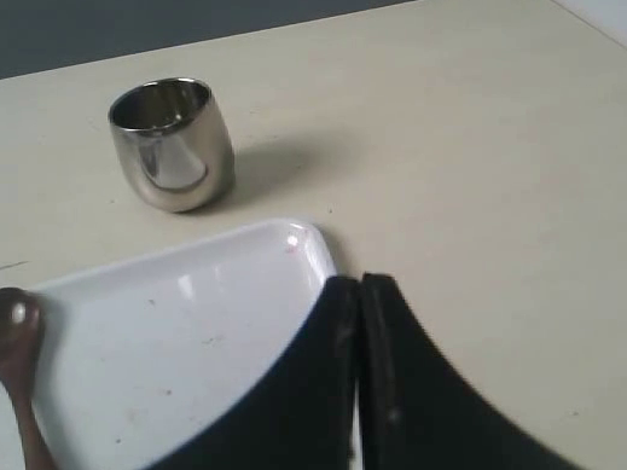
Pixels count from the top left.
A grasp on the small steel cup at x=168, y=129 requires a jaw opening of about 2.8 inches.
